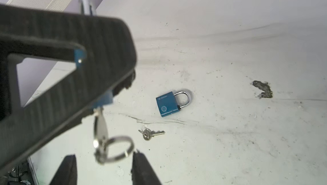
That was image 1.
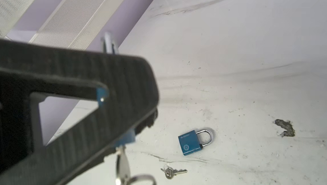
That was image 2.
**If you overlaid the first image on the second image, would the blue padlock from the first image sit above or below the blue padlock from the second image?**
Above

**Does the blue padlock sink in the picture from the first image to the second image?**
Yes

